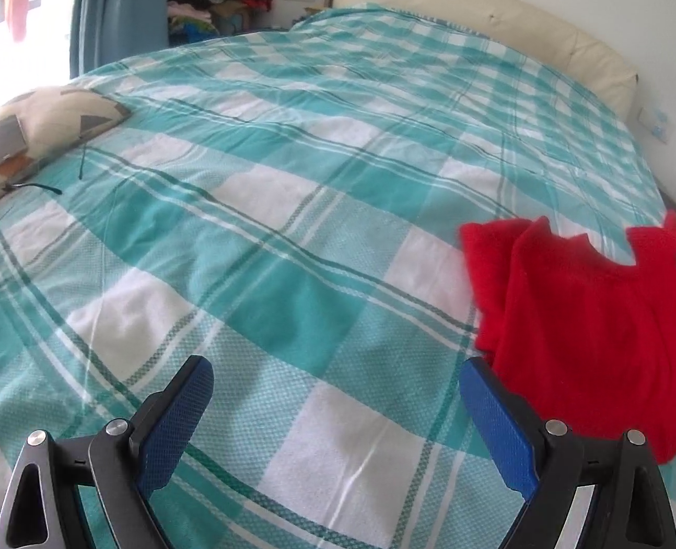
Q: Estimate the camera's range to the surface at (x=218, y=20). Measure in cm.
A: 139.7 centimetres
Q: Report the depth value at the surface at (x=486, y=207). Measure in cm.
A: 31.5 centimetres
Q: Tell me the distance from the viewpoint to the surface at (x=245, y=2). Measure in cm.
A: 139.0 centimetres
Q: Which is more close to camera, the surface at (x=379, y=56) or the surface at (x=150, y=294)?
A: The surface at (x=150, y=294)
Q: If you stretched a string from the surface at (x=486, y=207) straight to the surface at (x=245, y=2), how long would it be? Measure in cm.
A: 205.3 centimetres
